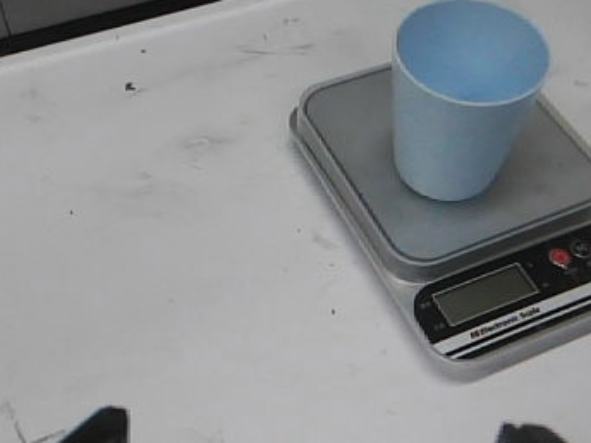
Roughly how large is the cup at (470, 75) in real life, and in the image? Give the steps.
Real span ≈ 9.9 cm
Edge pixels: (470, 0), (470, 196)
Apparent span = 196 - 0 = 196 px
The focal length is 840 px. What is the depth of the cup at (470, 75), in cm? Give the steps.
Depth = focal length * real span / apparent span = 840 * 9.9 / 196 = 42.4 cm
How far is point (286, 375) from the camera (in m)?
0.430
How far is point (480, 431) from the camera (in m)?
0.417
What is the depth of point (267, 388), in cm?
42.5
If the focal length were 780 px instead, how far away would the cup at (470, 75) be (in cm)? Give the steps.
Depth = focal length * real span / apparent span = 780 * 9.9 / 196 = 39.4 cm
